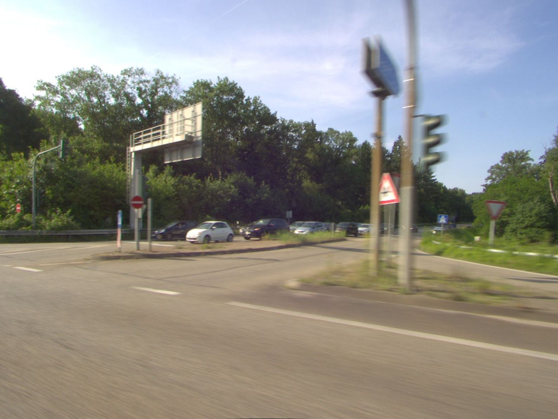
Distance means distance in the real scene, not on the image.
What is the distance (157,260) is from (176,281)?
492 centimetres

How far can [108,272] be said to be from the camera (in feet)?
32.5

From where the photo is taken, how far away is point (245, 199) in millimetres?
44837

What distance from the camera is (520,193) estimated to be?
7922 centimetres

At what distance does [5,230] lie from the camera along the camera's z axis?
22387mm

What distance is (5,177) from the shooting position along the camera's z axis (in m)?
28.9

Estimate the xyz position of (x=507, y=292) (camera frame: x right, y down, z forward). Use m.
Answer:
(4.75, 1.65, 7.30)

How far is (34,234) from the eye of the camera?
22.8m

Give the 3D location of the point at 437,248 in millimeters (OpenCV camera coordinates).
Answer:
(10062, 2416, 22206)

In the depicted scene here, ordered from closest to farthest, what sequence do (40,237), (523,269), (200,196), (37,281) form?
(37,281) → (523,269) → (40,237) → (200,196)

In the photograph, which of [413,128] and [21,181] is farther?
[21,181]

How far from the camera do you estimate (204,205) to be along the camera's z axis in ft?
134

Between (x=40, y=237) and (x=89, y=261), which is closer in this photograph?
(x=89, y=261)

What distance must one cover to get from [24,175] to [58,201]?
3.54m

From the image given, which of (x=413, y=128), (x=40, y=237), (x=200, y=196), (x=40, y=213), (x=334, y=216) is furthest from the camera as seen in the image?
(x=334, y=216)

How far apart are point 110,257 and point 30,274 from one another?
400cm

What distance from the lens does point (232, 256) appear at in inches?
612

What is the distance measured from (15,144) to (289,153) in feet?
138

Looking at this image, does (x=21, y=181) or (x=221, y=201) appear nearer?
(x=21, y=181)

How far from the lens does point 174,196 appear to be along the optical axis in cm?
3473

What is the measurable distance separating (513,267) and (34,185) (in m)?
32.6

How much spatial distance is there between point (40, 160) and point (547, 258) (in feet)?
106

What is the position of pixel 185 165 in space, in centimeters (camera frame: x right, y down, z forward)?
(-1417, -634, 5109)
